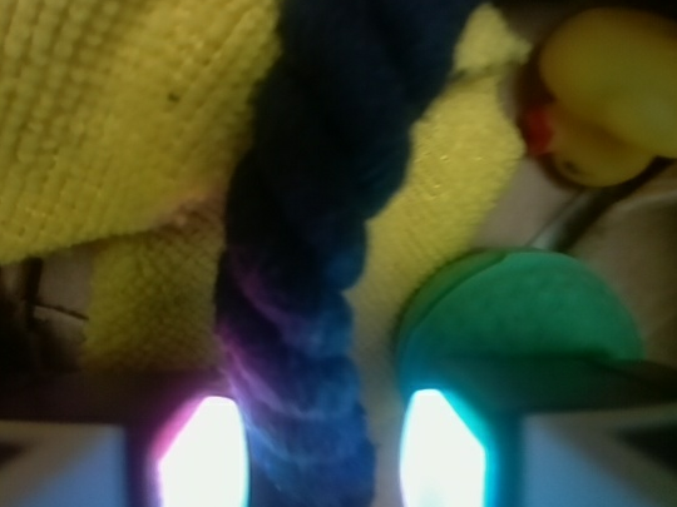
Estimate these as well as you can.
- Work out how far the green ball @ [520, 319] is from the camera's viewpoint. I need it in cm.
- 7.1 centimeters
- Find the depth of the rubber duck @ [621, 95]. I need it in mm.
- 71 millimeters
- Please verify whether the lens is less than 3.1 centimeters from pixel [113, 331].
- nope
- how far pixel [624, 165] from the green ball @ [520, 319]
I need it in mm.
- 38 millimeters
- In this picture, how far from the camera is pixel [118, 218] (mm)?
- 59 millimeters
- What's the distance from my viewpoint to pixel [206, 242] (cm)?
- 6.7 centimeters
